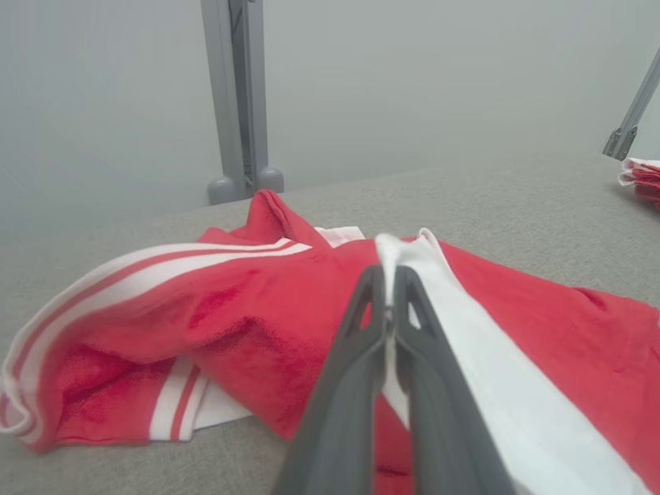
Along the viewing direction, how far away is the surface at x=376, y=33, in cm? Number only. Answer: 56
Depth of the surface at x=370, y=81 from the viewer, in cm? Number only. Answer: 60
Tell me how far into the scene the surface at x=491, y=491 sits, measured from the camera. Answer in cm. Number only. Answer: 5
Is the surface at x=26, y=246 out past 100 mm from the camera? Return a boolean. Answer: true
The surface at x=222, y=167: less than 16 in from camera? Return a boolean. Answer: false
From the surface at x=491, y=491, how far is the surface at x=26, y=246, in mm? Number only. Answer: 317
